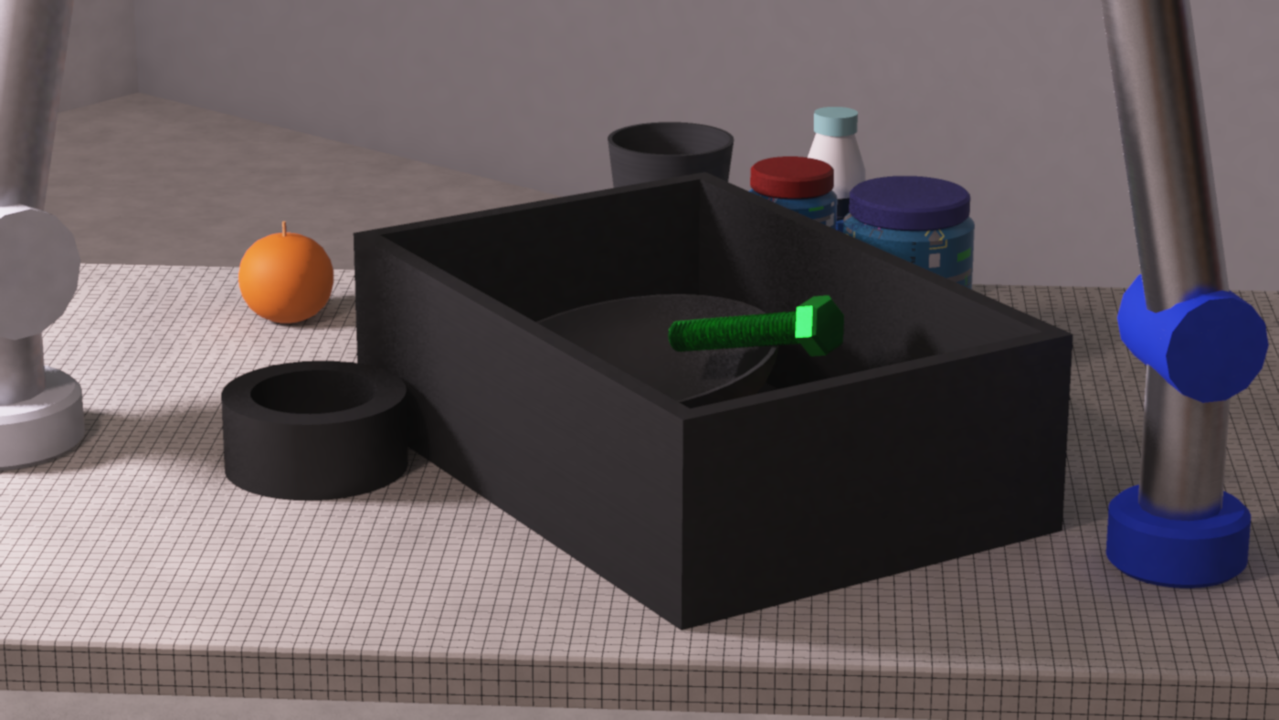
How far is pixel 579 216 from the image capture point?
1940 mm

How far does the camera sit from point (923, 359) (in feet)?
5.42

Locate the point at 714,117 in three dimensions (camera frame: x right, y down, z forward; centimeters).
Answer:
(12.4, -39.8, 494.6)

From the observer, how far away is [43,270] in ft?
5.90

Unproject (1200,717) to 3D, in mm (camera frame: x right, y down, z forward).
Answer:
(291, 185, 1562)

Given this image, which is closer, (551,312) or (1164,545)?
(1164,545)

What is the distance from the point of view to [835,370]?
1.89 meters

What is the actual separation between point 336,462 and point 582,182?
134.85 inches

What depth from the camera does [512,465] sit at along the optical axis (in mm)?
1739

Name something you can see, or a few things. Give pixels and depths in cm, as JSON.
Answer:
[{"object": "bolt", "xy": [766, 330], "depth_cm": 180.7}]

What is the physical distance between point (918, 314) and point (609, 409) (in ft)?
0.83

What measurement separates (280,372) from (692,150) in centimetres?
42.6

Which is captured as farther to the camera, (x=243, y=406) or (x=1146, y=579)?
(x=243, y=406)

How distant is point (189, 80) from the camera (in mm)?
5761

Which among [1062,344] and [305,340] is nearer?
[1062,344]

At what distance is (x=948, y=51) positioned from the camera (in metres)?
4.61

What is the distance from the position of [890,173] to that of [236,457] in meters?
3.04

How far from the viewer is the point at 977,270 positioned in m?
4.69
